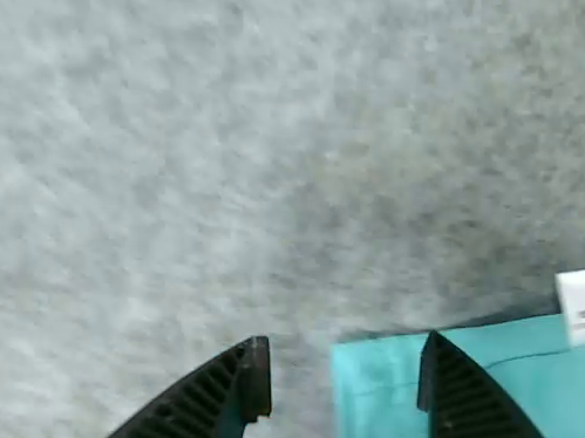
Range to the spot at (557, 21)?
~113 mm
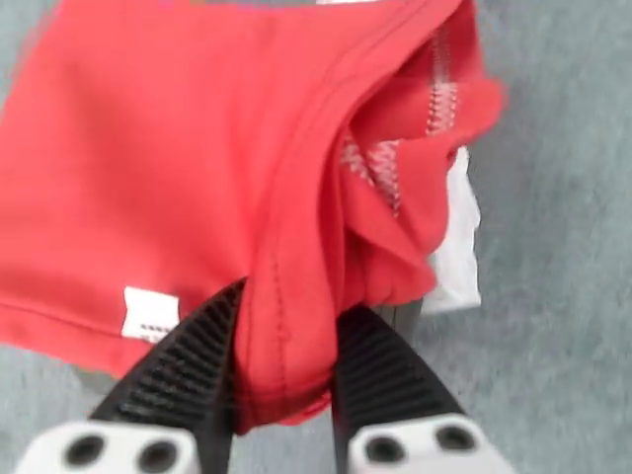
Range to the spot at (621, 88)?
~226 mm
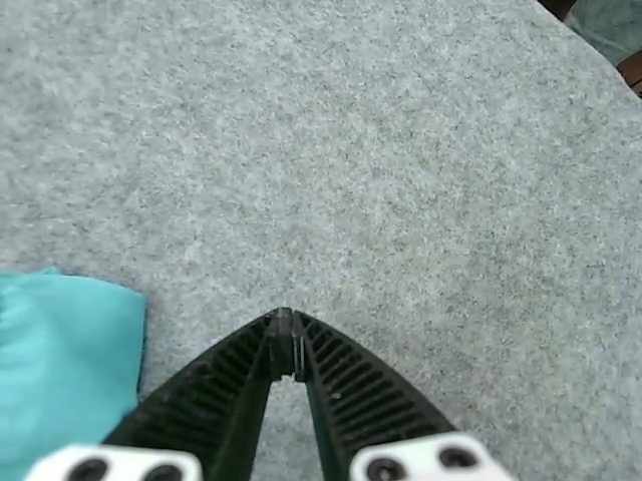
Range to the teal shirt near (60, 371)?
~120 mm
